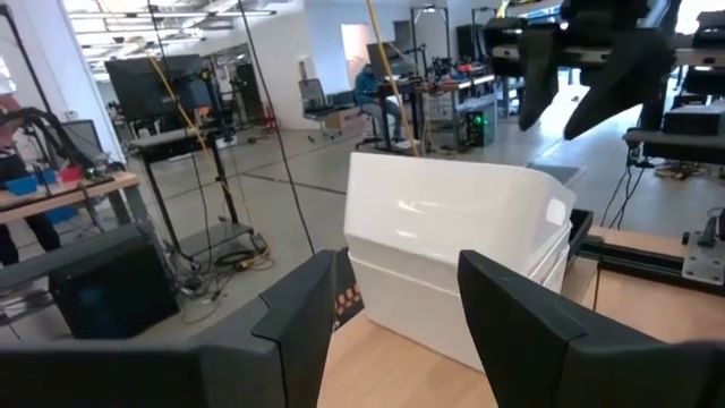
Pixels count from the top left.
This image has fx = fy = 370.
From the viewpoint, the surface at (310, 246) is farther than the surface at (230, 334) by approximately 2.78 meters.
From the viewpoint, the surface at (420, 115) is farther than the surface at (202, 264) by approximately 2.05 meters.
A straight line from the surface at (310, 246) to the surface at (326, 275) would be 2.80 meters long.
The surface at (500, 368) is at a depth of 0.08 meters.
